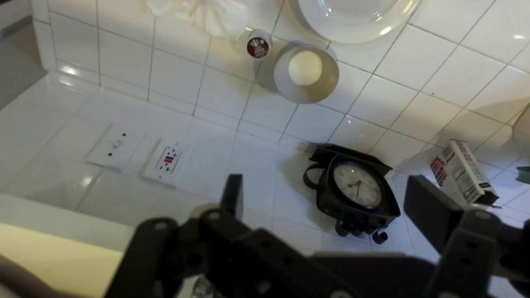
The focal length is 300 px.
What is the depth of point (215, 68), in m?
0.648
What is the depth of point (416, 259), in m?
0.094
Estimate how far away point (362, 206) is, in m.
0.631
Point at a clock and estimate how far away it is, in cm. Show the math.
Pixel: (356, 199)
Edges: (303, 180), (399, 208)
Size in the image = sqrt((399 - 303)^2 + (208 - 180)^2) = 100 px
Actual size ≈ 21.6 cm
Depth = focal length * actual size / size in the image = 300 * 21.6 / 100 = 64.8 cm
